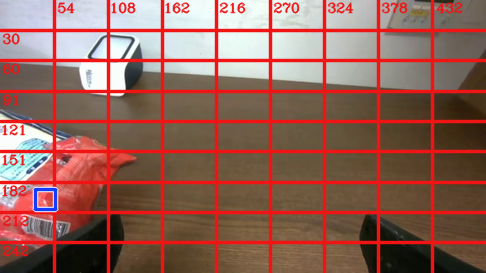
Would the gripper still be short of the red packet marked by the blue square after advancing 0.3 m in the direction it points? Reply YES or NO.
NO.
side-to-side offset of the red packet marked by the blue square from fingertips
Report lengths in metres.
0.180 m to the left.
